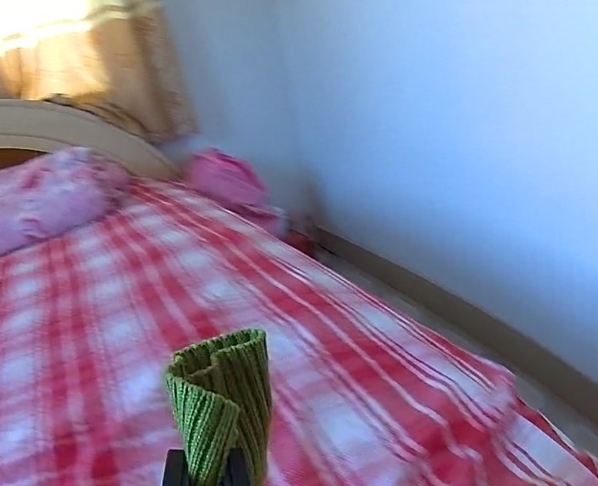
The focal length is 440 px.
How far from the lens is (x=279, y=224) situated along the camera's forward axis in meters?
1.707

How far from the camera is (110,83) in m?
1.481

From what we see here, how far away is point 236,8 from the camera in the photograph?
5.457 ft

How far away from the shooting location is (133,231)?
97.9 cm

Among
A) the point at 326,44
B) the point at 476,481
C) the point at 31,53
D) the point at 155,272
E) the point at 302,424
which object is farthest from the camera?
the point at 326,44

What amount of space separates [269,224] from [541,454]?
1.380m

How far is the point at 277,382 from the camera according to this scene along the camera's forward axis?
44.4cm

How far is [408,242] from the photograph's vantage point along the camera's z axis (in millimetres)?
1621

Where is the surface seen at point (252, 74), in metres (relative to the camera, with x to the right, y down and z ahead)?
(-0.161, -0.723, 1.781)

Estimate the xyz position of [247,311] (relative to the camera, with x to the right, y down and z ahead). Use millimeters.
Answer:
(-69, 92, 586)

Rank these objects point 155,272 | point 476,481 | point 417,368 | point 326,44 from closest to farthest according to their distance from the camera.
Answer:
1. point 476,481
2. point 417,368
3. point 155,272
4. point 326,44

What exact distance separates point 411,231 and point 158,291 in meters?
1.124

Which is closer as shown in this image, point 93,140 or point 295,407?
point 295,407

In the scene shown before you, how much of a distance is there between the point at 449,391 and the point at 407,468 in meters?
0.123

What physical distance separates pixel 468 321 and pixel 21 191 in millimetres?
1490

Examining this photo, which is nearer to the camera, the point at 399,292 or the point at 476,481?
the point at 476,481

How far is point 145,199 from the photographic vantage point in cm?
126.9

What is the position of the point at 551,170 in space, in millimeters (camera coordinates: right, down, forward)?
(682, -229, 1034)

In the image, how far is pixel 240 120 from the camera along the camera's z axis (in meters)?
1.792

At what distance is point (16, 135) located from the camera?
1291 mm

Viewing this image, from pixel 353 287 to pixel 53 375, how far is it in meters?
0.459

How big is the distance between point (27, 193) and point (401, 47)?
121.9 centimetres

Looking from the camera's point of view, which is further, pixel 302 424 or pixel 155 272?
pixel 155 272
